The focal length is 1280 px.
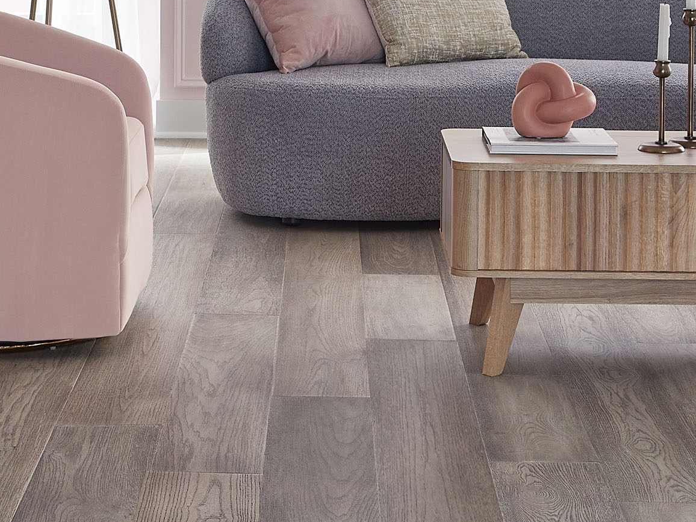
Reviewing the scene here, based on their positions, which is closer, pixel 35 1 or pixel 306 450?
pixel 306 450

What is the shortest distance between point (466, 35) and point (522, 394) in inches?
77.6

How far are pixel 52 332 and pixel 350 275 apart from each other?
0.97m

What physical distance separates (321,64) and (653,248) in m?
1.75

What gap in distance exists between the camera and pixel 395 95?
373 centimetres

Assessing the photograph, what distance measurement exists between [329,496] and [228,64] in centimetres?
226

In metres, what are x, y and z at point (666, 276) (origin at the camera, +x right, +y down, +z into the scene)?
(0.63, 0.03, 2.56)

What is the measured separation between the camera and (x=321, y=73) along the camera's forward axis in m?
3.89

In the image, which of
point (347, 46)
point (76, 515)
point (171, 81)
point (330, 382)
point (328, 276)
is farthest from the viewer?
point (171, 81)

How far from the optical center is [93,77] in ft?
10.1

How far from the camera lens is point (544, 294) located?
259cm

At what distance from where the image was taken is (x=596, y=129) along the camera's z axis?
287 cm

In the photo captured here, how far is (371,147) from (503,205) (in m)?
1.24

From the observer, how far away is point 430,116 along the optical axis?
372 centimetres

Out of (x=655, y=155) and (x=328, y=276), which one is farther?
(x=328, y=276)

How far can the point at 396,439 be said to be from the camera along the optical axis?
217 centimetres

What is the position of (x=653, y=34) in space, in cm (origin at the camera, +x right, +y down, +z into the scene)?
(100, -74, 429)

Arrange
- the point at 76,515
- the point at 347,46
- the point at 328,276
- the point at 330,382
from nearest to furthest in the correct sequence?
1. the point at 76,515
2. the point at 330,382
3. the point at 328,276
4. the point at 347,46

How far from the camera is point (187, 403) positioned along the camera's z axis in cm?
234

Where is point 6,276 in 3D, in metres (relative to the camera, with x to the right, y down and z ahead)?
(-0.68, 0.03, 2.51)

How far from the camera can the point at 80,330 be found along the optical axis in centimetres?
256

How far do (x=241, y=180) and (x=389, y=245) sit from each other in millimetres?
509

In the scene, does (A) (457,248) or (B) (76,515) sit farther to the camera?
(A) (457,248)
